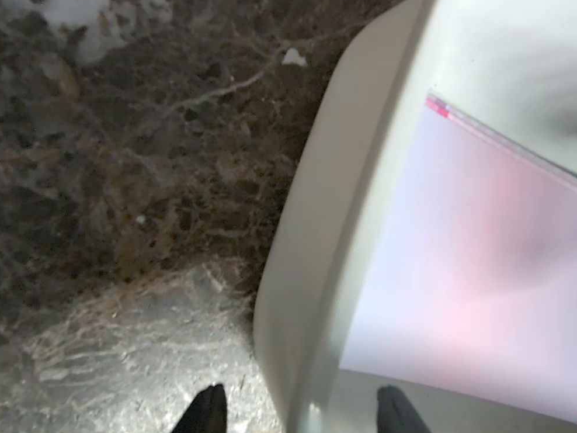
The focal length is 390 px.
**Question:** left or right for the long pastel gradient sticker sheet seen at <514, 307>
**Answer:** Right

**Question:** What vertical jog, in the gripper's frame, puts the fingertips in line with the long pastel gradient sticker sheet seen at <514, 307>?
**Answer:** Down by 0.030 m

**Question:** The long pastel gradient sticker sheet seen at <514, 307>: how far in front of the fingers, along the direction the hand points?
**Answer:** 0.061 m

